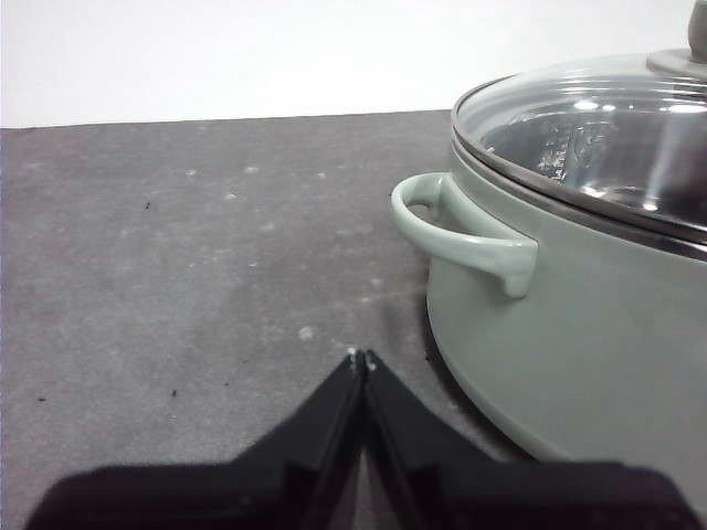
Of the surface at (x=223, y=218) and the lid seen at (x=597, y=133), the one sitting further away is the surface at (x=223, y=218).
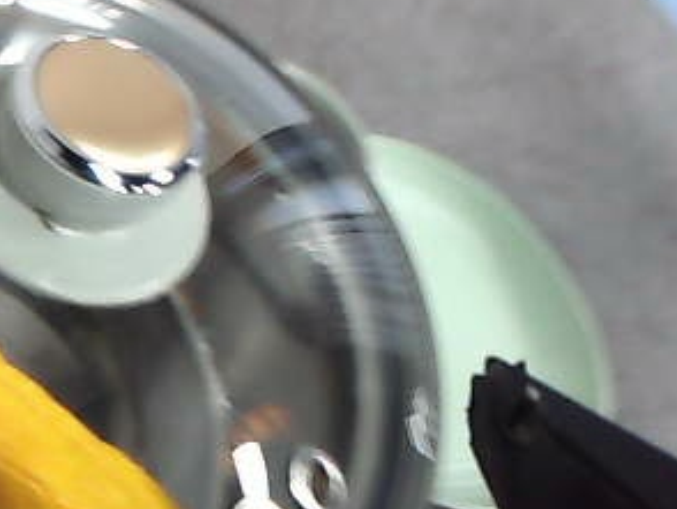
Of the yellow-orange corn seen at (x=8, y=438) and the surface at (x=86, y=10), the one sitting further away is the surface at (x=86, y=10).
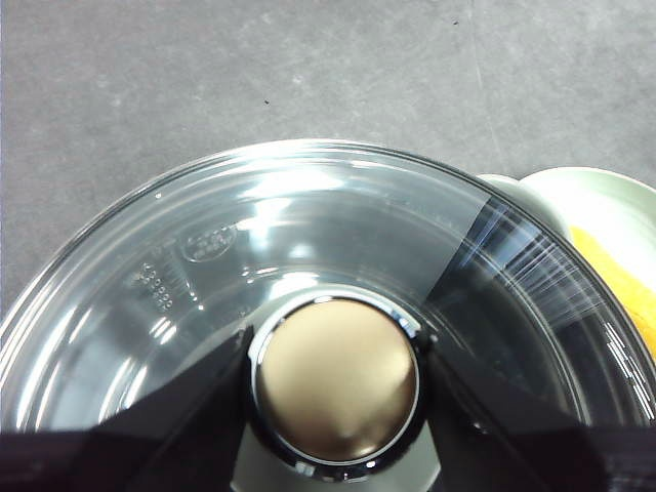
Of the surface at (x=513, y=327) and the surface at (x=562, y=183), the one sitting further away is the surface at (x=562, y=183).
